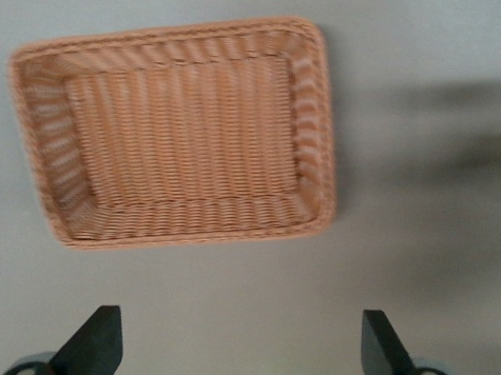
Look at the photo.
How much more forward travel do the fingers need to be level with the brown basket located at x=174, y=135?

356mm.

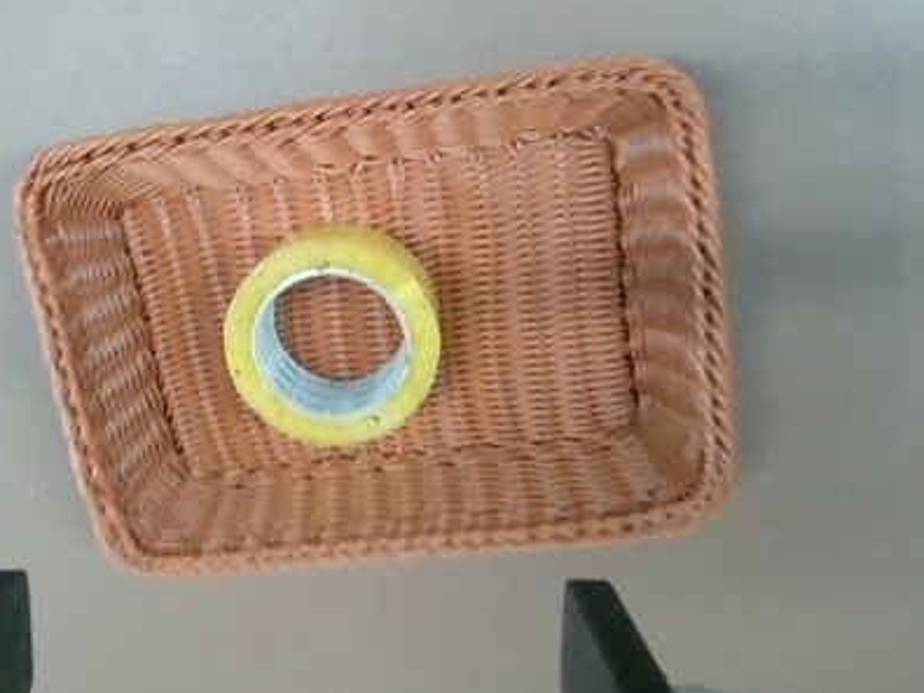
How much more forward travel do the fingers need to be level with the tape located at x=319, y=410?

324mm.

